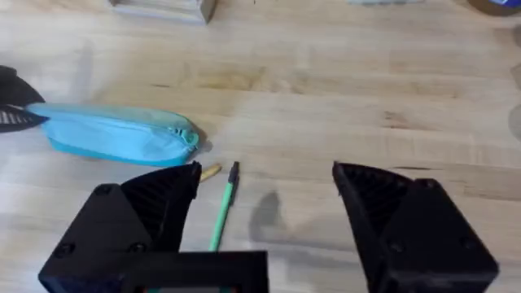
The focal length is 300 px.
Query: How long is the bag near [114, 133] in actual size? Measure in metres. Digits only.
Result: 0.227
Query: How far away from the viewer does the bag near [114, 133] sit? Measure in metres. Digits only.
Result: 0.391
